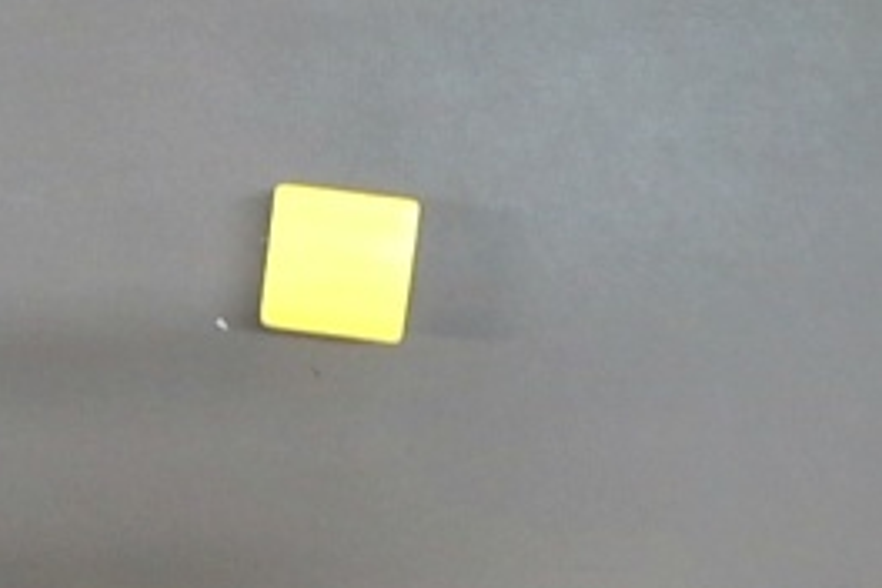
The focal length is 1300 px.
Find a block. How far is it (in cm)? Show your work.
Pixel: (335, 242)
Edge pixels: (331, 334), (349, 191)
Apparent span = sqrt((349 - 331)^2 + (334 - 191)^2) = 144 px
Real span ≈ 4.9 cm
Distance = focal length * real span / apparent span = 1300 * 4.9 / 144 = 44.2 cm
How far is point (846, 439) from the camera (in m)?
0.49
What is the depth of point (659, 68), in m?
0.47
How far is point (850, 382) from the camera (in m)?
0.49
